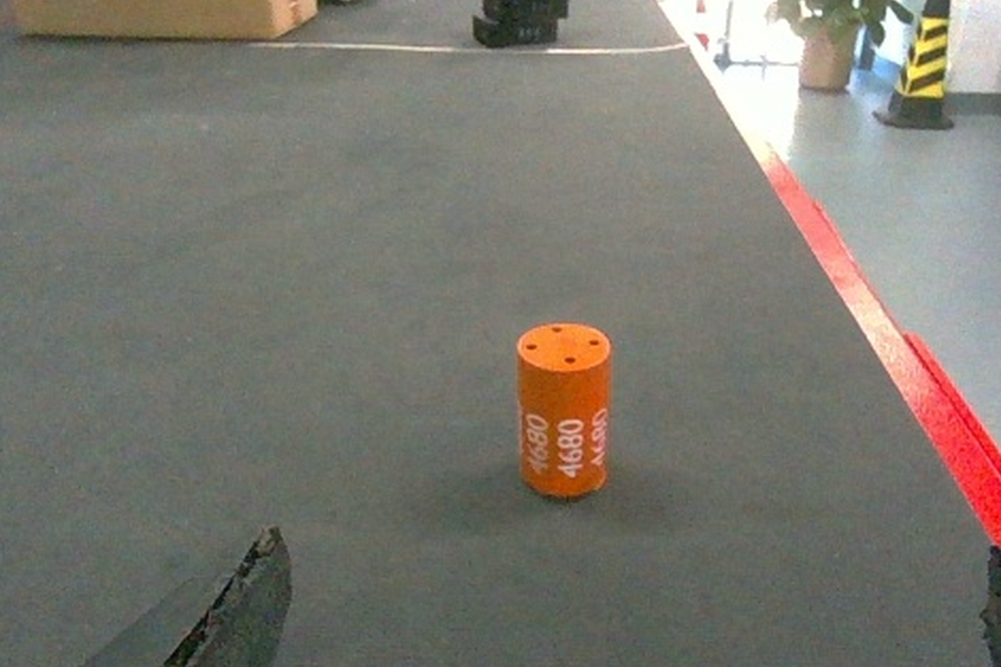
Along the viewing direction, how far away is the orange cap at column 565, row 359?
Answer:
About 40.3 centimetres.
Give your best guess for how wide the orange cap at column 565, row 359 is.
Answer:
About 4.2 centimetres.
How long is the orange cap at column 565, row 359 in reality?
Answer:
About 8.8 centimetres.
